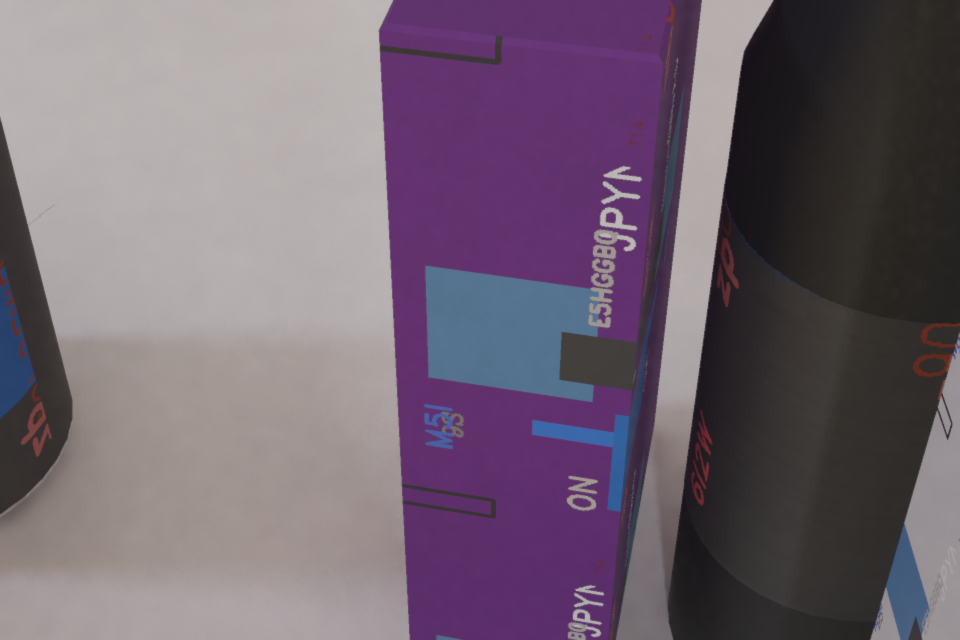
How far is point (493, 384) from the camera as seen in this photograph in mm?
252

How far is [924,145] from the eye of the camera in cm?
21.7

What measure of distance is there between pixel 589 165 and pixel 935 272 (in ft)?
0.179

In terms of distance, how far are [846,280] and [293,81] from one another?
11.15 inches

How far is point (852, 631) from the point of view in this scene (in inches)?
11.36

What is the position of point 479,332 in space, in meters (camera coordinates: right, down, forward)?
(0.000, 0.002, 0.245)

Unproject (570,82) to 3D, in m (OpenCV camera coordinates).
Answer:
(0.012, -0.032, 0.210)

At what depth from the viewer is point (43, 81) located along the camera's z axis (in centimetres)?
48.5

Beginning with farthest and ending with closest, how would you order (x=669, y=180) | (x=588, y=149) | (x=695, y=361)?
(x=695, y=361), (x=669, y=180), (x=588, y=149)

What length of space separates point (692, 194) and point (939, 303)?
0.701 ft

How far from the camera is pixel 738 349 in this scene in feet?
0.861

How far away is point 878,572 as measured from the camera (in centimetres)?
27.6

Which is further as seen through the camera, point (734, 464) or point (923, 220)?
point (734, 464)

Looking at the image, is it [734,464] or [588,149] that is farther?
[734,464]

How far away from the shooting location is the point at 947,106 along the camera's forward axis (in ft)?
0.705

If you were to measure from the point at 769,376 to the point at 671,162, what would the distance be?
0.041 metres

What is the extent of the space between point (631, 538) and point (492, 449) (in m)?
0.083

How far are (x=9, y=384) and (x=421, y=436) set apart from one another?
0.116 meters

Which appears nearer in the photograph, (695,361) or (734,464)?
(734,464)

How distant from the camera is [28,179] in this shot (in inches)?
17.66

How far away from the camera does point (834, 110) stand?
22.3 cm

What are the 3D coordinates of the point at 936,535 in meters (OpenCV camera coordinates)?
(0.056, 0.026, 0.190)

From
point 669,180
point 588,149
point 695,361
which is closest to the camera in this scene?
point 588,149
